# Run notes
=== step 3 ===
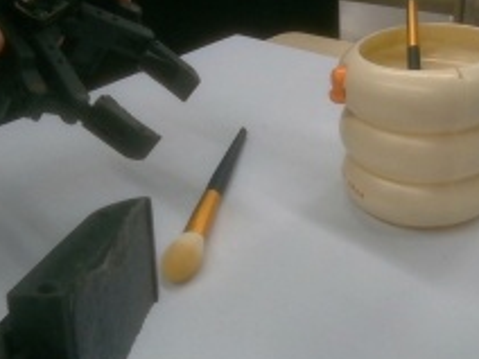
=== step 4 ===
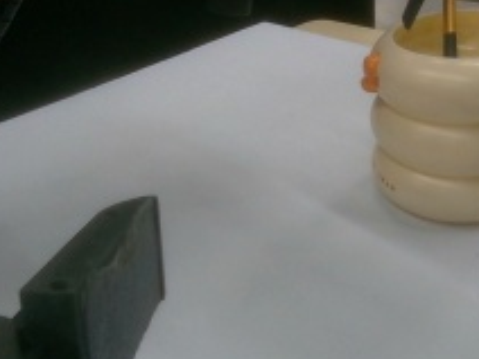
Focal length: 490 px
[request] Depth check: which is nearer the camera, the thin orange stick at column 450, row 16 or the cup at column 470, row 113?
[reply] Closer: the cup
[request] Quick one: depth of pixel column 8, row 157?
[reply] 17.1 in, roughly.
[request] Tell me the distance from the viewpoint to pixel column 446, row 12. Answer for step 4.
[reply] The depth is 11.1 in.
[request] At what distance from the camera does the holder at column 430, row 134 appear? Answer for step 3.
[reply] Somewhere near 9.8 in.
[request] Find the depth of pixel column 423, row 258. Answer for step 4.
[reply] 10.1 in or so.
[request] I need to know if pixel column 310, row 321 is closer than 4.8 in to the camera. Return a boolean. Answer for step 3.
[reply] False
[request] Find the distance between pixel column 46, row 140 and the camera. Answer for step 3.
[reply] Its depth is about 18.3 in.
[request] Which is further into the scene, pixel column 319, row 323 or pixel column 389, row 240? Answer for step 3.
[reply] I think pixel column 389, row 240.
